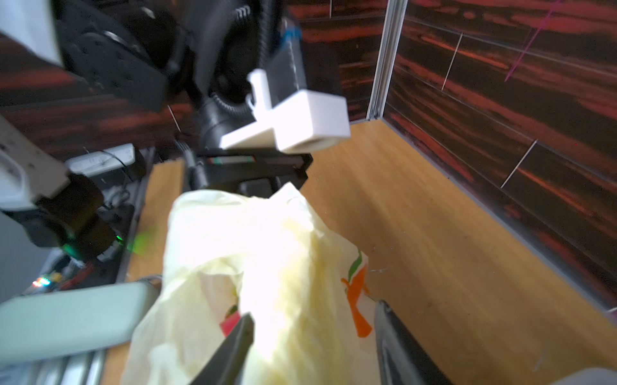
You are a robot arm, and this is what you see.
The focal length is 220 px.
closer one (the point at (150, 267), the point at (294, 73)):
the point at (294, 73)
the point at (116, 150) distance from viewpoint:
54.0 cm
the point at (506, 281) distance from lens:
36.5 cm
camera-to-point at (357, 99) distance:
76.5 cm
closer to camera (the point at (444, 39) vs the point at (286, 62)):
the point at (286, 62)
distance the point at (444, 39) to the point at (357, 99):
30.2 cm
